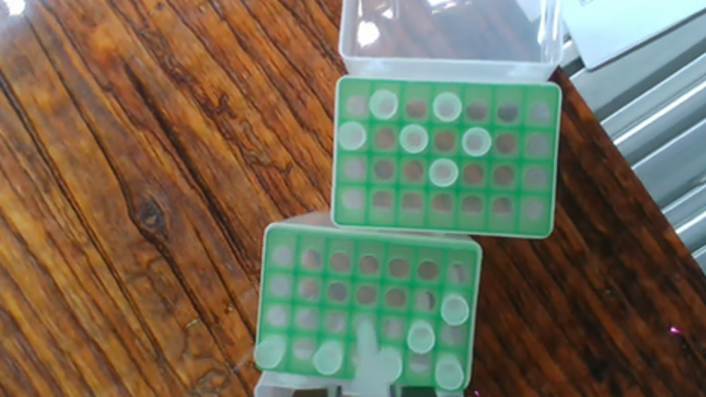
### Looking at this photo, is the spot at pixel column 304, row 280 or the spot at pixel column 652, row 41 farther from where the picture was taken?
The spot at pixel column 652, row 41 is more distant.

### Calculate the distance from the spot at pixel column 182, row 187 to the spot at pixel column 304, row 280. Measure in mm.
approx 190 millimetres

### How far into the scene is the spot at pixel column 127, row 328, counting from the camera? Measure in mm.
I'd say 547 millimetres.

### What depth would a depth sensor at the camera report for the spot at pixel column 217, row 262? Measure in mm.
Its depth is about 536 millimetres.

### Depth estimate for the spot at pixel column 205, row 193, please. Measure in mm.
I'd estimate 534 millimetres.

### Less than 1100 millimetres from the camera: is that where the spot at pixel column 651, row 104 is? (yes/no)
yes

